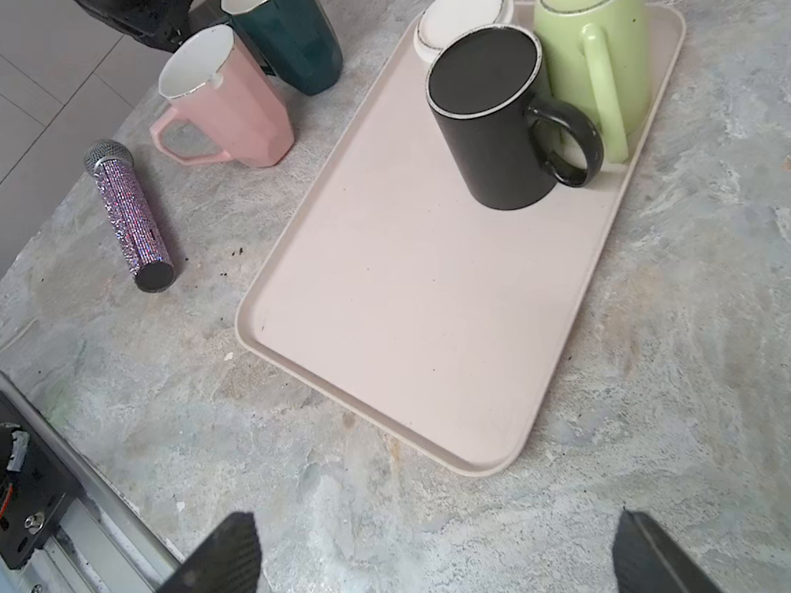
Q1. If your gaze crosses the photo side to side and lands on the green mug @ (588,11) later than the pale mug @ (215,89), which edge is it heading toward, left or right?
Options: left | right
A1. right

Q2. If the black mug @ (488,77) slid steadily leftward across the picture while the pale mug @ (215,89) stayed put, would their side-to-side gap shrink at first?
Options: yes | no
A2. yes

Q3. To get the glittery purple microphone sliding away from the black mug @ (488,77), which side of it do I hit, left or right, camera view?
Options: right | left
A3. right

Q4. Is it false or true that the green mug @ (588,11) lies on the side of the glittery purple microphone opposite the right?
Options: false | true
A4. false

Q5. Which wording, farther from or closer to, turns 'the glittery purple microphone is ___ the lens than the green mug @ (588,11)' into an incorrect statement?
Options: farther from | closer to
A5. closer to

